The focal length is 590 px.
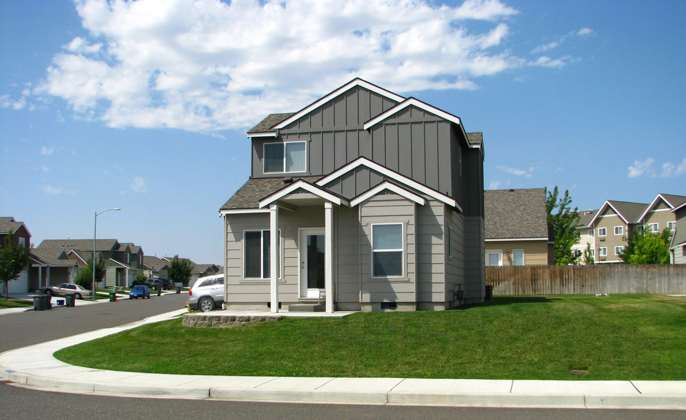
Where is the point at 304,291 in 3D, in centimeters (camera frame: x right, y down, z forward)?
(-123, 260, 1862)

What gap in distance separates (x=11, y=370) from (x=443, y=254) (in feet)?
36.6

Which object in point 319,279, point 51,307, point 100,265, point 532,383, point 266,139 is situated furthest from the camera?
point 100,265

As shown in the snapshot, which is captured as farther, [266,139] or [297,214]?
[266,139]

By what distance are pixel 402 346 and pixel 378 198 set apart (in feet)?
19.0

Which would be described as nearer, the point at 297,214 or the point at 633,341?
the point at 633,341

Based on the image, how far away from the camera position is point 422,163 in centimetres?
1980

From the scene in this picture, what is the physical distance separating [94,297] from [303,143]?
40.1m

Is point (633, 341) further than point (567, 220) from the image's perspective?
No

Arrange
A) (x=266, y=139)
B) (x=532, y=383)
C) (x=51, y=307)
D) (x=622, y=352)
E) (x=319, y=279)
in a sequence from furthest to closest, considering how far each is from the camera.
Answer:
(x=51, y=307), (x=266, y=139), (x=319, y=279), (x=622, y=352), (x=532, y=383)

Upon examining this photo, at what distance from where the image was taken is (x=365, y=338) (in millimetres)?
13047

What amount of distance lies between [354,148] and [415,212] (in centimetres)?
526

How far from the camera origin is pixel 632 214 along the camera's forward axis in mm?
70438

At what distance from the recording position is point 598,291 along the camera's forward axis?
104ft

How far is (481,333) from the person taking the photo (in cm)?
1284

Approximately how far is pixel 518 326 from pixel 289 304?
7.55 metres

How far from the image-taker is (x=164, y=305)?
40.7m

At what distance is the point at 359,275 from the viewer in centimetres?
1705

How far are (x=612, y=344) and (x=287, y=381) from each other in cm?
653

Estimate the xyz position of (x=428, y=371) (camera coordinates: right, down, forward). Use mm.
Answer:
(1543, 2912, 10586)

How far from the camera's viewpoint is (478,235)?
74.1 ft

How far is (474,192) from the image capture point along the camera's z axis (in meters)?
23.0

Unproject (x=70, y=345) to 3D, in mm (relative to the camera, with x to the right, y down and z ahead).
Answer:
(-8404, 4188, 18109)
